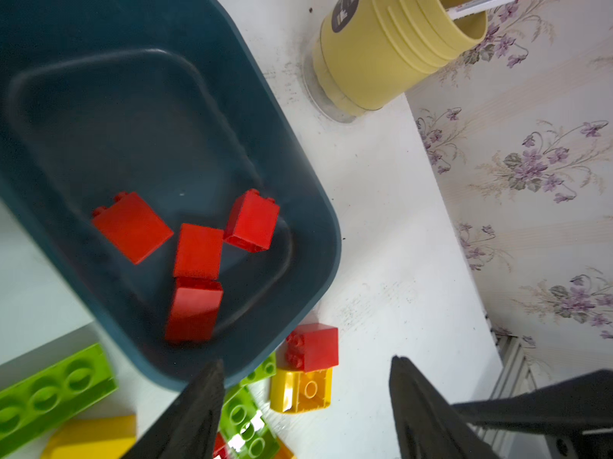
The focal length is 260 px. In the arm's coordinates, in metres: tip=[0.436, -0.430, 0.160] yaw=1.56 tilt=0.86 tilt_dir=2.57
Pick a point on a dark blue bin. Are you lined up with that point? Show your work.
Dark blue bin: at (126, 119)
Going straight down, the gripper lands at: (216, 329)
Error right in the picture ≈ -0.080 m
Error up in the picture ≈ 0.150 m
Picture right, in the arm's axes = (cos(yaw), sin(yaw)) = (cos(1.56), sin(1.56)) = (0.011, 1.000)
Picture up, in the arm's axes = (-sin(yaw), cos(yaw)) = (-1.000, 0.011)
Move = error right × picture right + error up × picture up = -0.080 × (0.011, 1.000) + 0.150 × (-1.000, 0.011) = (-0.151, -0.078) m
Goal = tip + move = (0.436, -0.430) + (-0.151, -0.078) = (0.285, -0.508) m
Distance to move = √((-0.151)² + (-0.078)²) = 0.170 m
Lined up (within 0.02 m)? 0.170 ≥ 0.02, so no
